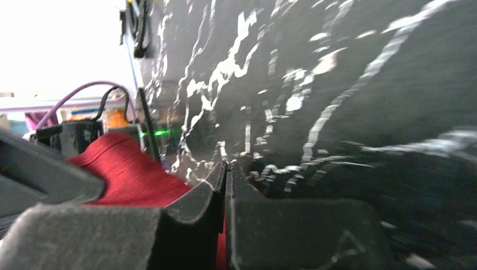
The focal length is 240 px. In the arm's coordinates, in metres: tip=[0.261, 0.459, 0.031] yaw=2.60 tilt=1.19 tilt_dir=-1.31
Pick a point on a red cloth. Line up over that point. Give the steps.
Red cloth: pixel (141, 185)
Going straight down, the gripper lands at: (241, 163)
Gap right in the picture: about -0.043 m
Gap up in the picture: about -0.018 m
Picture right, in the arm's axes = (cos(yaw), sin(yaw)) = (cos(2.60), sin(2.60)) = (-0.857, 0.516)
Picture up, in the arm's axes = (-sin(yaw), cos(yaw)) = (-0.516, -0.857)
Move = gap right * picture right + gap up * picture up = -0.043 * (-0.857, 0.516) + (-0.018) * (-0.516, -0.857) = (0.046, -0.007) m
New position = tip + move = (0.261, 0.459) + (0.046, -0.007) = (0.307, 0.452) m
Distance to move = sqrt(0.046^2 + (-0.007)^2) = 0.047 m
Lined up before moving (within 0.02 m)? 0.047 >= 0.02, so no
